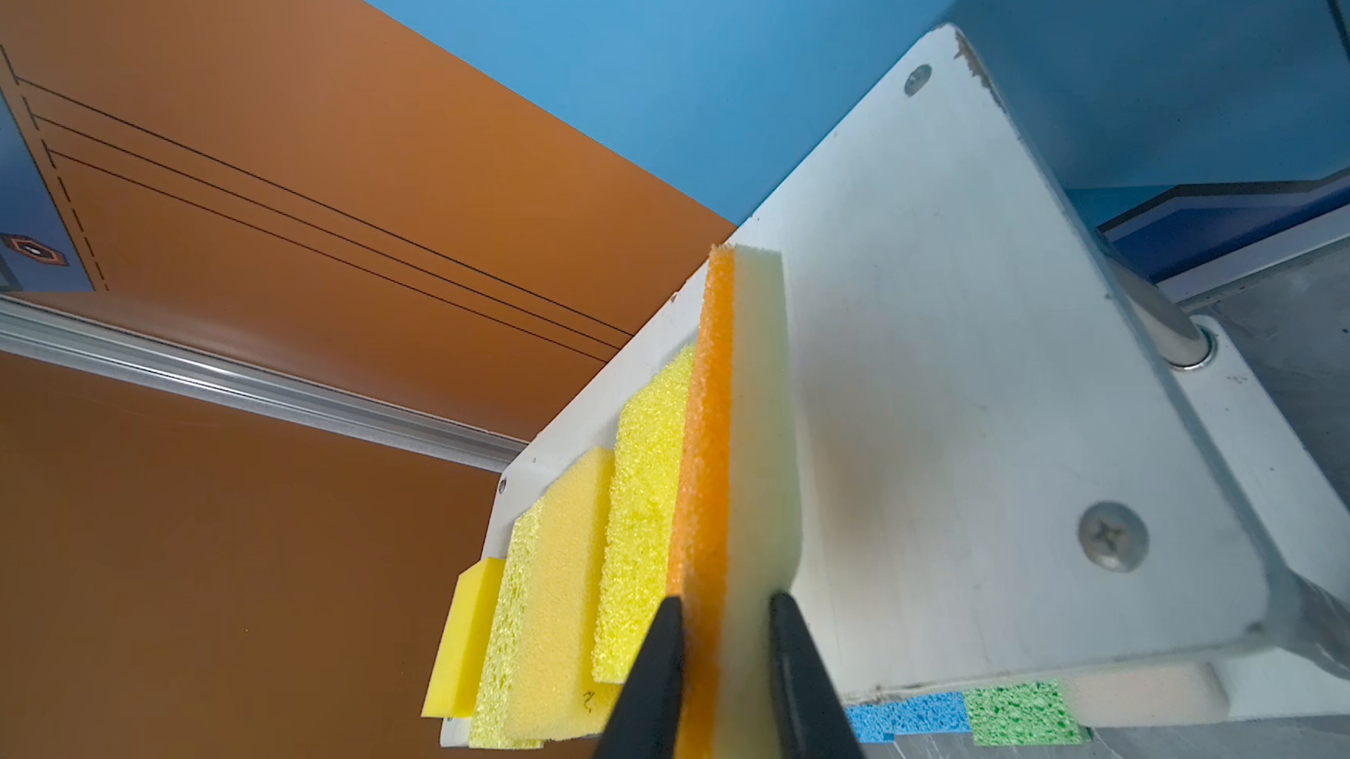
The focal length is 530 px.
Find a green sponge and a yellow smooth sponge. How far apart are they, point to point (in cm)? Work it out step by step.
Green sponge: pixel (1017, 714), depth ≈ 33.0 cm
Yellow smooth sponge: pixel (559, 701), depth ≈ 21.0 cm
Offset across the image ≈ 26.5 cm
Depth offset = 33.0 − 21.0 = 12.0 cm
Straight-line distance = √(offset across the image² + depth offset²) = √(26.5² + 12.0²) = 29.1 cm
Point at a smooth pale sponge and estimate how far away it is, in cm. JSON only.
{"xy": [736, 525], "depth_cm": 9.8}
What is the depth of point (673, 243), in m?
0.45
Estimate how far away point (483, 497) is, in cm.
81.2
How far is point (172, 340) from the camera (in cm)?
63.5
